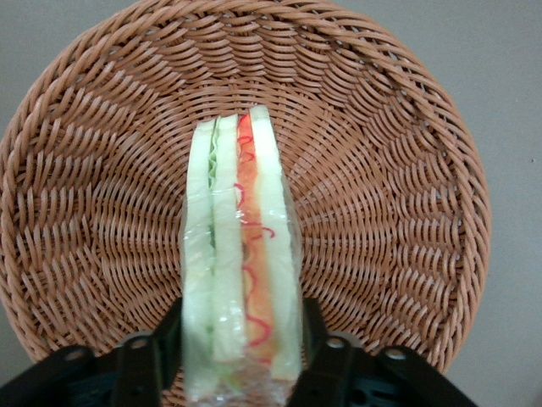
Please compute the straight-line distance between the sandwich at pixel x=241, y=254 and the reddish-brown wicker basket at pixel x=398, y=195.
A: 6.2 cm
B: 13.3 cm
B
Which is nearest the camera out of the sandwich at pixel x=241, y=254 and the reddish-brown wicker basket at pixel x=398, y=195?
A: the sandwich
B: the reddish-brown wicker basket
A
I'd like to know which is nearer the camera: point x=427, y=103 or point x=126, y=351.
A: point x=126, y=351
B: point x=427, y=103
A
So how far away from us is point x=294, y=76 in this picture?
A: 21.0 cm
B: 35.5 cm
A
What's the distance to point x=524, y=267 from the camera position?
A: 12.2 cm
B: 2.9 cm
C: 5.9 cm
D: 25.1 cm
D
